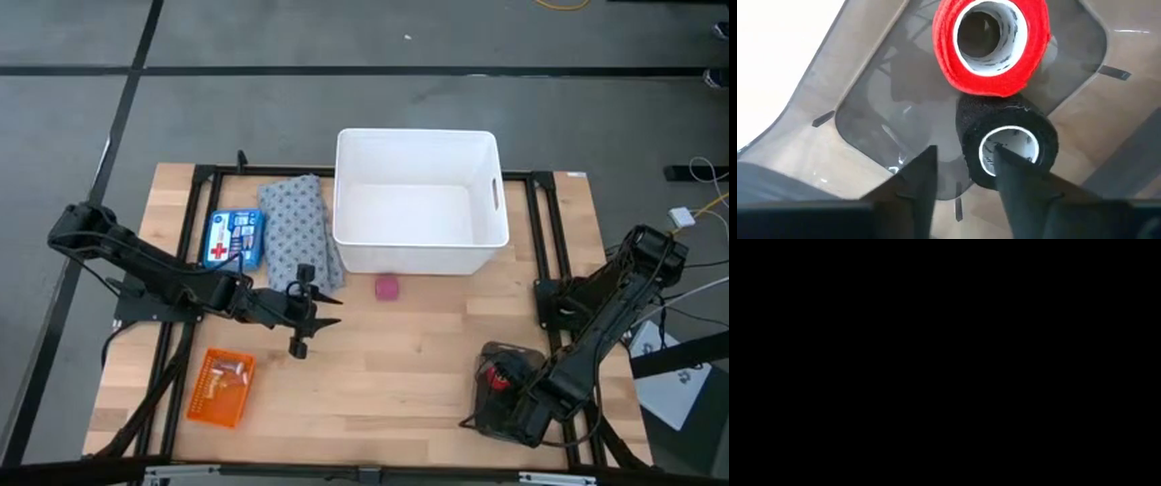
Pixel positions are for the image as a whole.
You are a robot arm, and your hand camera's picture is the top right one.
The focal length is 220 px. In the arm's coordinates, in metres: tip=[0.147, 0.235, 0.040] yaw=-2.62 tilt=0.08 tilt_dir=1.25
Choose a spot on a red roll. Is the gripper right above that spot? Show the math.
Red roll: pixel (992, 43)
Going straight down, the gripper lands at: (969, 155)
Error right in the picture ≈ 0.015 m
Error up in the picture ≈ 0.049 m
Picture right, in the arm's axes = (cos(yaw), sin(yaw)) = (cos(-2.62), sin(-2.62)) = (-0.867, -0.498)
Picture up, in the arm's axes = (-sin(yaw), cos(yaw)) = (0.498, -0.867)
Move = error right × picture right + error up × picture up = 0.015 × (-0.867, -0.498) + 0.049 × (0.498, -0.867) = (0.011, -0.050) m
New position = tip + move = (0.147, 0.235) + (0.011, -0.050) = (0.158, 0.185) m
Distance to move = √(0.011² + (-0.050)²) = 0.051 m
Lined up (within 0.02 m)? 0.051 ≥ 0.02, so no
